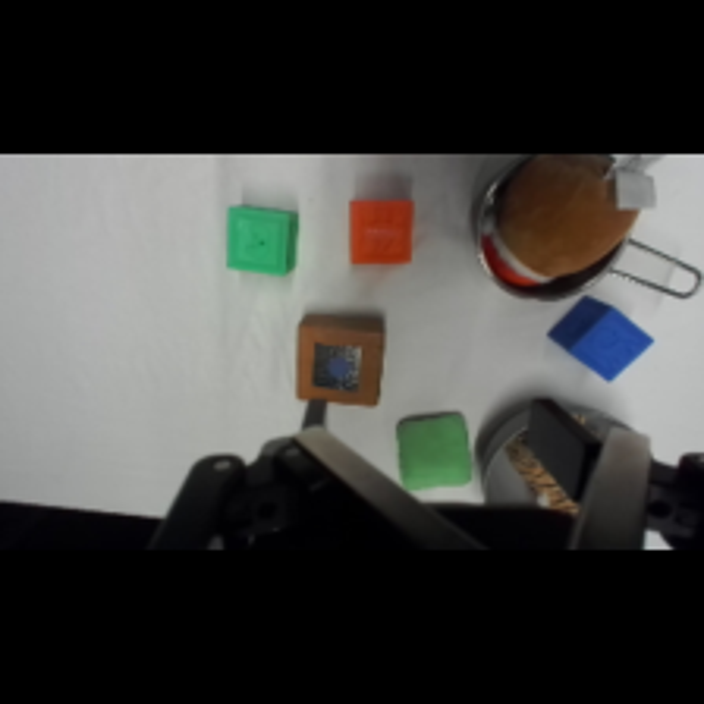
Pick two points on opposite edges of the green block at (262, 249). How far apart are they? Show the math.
True span ≈ 5.6 cm
Endpoints: (262, 209), (262, 271)
Span in the image = 271 − 209 = 62 px
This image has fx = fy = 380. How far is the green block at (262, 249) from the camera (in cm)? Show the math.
Depth = focal length × true span / span in the image = 380 × 5.6 / 62 = 34.3 cm
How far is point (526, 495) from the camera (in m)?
0.466
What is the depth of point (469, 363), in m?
0.428
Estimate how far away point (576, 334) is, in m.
0.373
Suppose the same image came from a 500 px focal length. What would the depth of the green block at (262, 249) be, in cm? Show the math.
Depth = focal length × true span / span in the image = 500 × 5.6 / 62 = 45.2 cm
